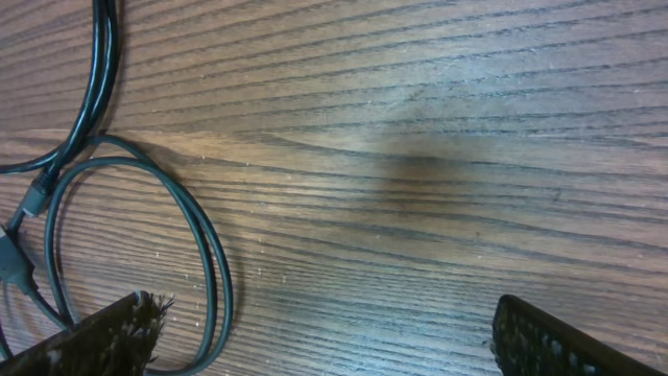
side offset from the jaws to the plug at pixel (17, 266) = left 186 mm
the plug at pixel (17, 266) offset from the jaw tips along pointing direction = 88 mm
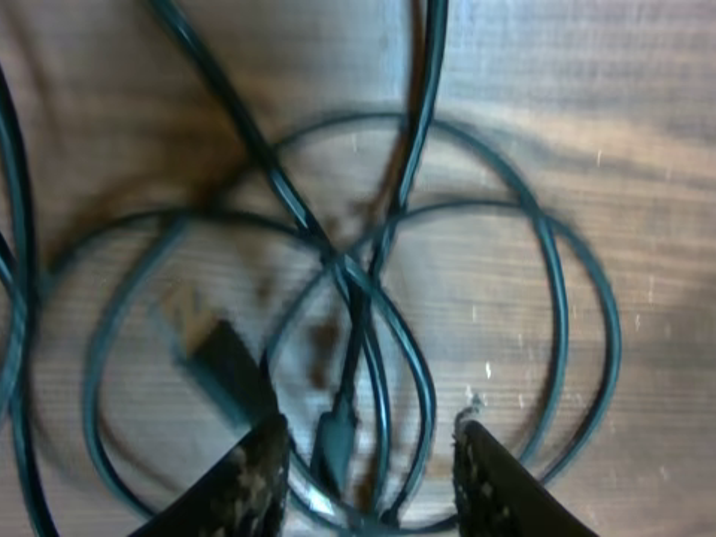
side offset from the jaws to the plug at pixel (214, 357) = left 49 mm
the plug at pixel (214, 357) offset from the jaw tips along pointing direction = 48 mm
